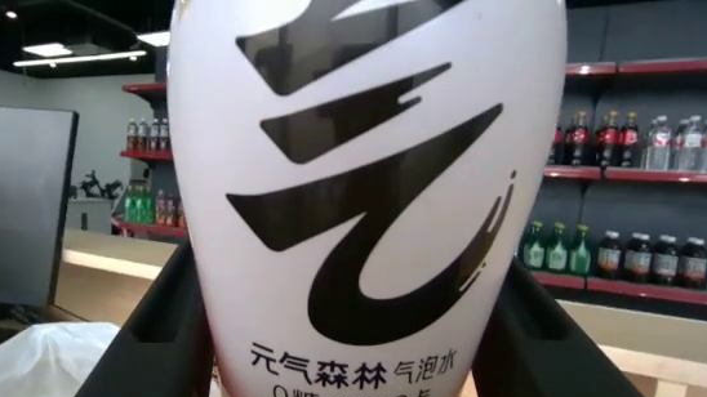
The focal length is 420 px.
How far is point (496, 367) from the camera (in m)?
0.09
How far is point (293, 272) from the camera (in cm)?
6.6
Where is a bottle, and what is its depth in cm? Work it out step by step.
Position in the image: (609, 253)
Opposite edges: (607, 277), (611, 231)
Span in the image = √((611 − 607)² + (277 − 231)²) = 46 px
True span ≈ 17.1 cm
Depth = focal length × true span / span in the image = 420 × 17.1 / 46 = 156.1 cm
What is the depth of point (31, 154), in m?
0.64
